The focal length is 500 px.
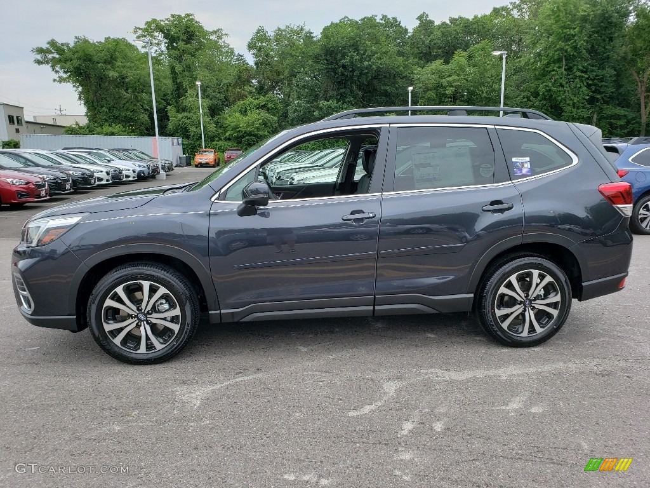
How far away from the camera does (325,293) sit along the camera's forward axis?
3.78 meters

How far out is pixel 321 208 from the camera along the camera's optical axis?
370 centimetres

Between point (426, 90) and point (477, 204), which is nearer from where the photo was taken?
point (477, 204)

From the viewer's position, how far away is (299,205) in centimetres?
371

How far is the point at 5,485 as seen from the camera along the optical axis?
2.44 metres

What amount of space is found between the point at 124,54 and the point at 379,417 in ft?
207

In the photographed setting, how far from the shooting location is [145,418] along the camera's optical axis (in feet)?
9.95

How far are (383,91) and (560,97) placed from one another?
56.0 feet

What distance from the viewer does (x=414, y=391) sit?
10.9 ft

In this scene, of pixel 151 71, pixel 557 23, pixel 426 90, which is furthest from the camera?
pixel 426 90

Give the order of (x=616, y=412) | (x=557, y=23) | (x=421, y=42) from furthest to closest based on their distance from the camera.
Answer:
(x=421, y=42)
(x=557, y=23)
(x=616, y=412)

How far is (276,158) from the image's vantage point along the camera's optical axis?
3.90 meters

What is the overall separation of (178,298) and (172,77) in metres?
62.4

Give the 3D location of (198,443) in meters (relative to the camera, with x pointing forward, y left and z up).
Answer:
(2.76, 0.70, -1.11)

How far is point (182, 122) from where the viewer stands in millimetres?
55125

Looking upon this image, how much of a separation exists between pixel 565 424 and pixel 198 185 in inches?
121

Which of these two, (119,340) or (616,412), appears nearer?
(616,412)

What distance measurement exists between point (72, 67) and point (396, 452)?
62.3m

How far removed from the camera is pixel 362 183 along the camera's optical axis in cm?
407

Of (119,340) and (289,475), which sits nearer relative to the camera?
(289,475)

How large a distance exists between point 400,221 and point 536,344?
1.54m

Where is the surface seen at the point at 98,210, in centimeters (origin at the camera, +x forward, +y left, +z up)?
(368, 169, 25)

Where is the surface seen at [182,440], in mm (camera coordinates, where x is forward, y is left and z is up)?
(2797, 805, -1109)
